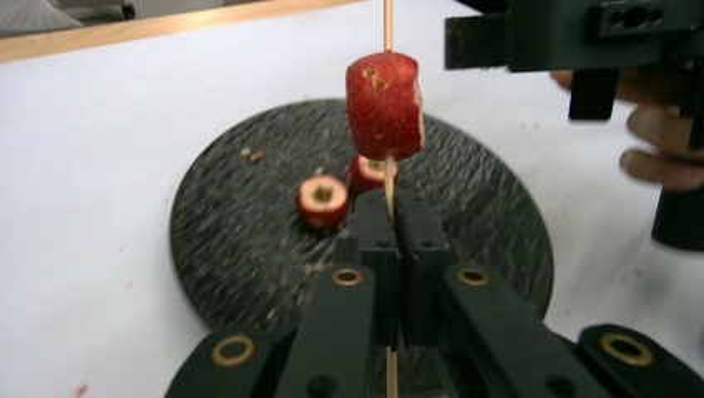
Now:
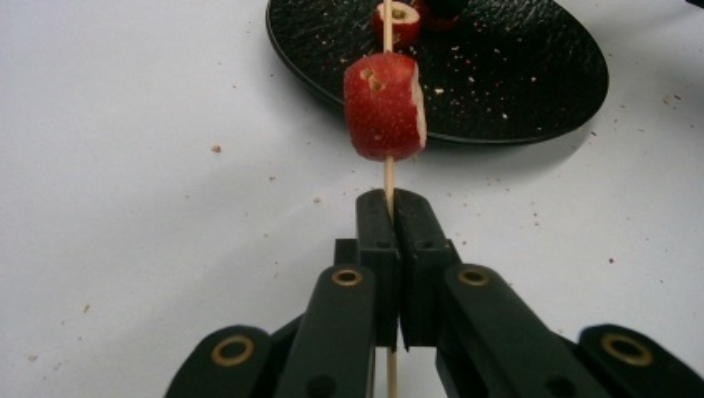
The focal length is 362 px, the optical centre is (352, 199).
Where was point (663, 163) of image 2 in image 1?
hidden
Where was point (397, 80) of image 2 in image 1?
moved
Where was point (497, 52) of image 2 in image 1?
hidden
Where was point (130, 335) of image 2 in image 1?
out of view
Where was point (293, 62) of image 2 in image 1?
[186, 274]
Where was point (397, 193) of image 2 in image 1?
on the gripper
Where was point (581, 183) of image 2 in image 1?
out of view
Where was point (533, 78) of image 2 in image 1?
hidden
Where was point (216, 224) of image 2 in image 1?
out of view
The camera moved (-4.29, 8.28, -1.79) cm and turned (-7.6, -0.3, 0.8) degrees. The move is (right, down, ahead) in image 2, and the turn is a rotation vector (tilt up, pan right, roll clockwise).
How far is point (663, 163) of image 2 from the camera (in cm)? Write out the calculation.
Match in image 1: hidden, so can't triangulate
Depth ≈ 20.3 cm
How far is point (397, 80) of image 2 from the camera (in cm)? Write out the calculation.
Match in image 1: it moved, so can't triangulate
Depth ≈ 8.9 cm
